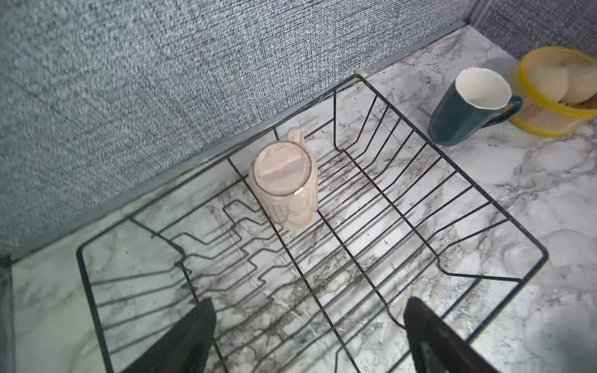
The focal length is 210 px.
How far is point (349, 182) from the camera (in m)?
0.38
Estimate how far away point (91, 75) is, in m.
0.28
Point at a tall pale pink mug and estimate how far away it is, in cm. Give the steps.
Position in the image: (284, 184)
Edges: (260, 203), (316, 167)
Span in the image = √((316 − 260)² + (203 − 167)²) = 67 px
Real span ≈ 7.8 cm
Depth = focal length × real span / span in the image = 210 × 7.8 / 67 = 24.4 cm
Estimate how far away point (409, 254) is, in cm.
33.8
